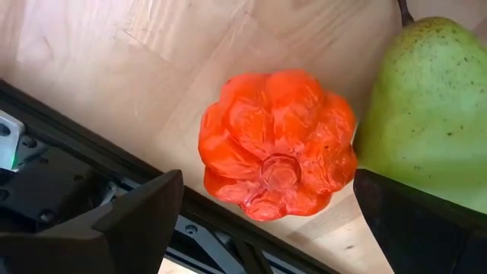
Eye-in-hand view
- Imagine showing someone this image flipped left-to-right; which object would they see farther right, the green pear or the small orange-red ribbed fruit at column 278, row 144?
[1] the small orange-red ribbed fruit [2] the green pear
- [1]
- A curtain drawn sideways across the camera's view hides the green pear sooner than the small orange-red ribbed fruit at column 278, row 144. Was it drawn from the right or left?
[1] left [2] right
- [2]
